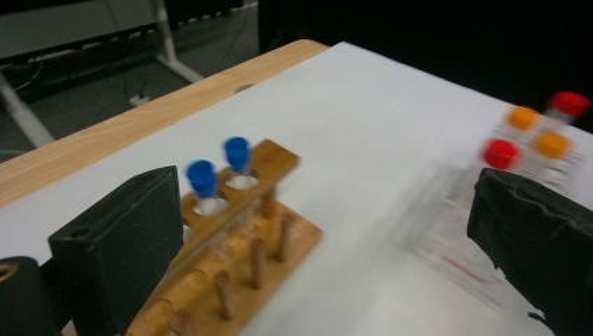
The orange cap seen at (553,144) stays where it is. Does the blue cap seen at (200,174) need to be moved left or right to reach it?
right

Check this for me: is the blue cap seen at (200,174) narrower than 1 inch? Yes or no?
Yes

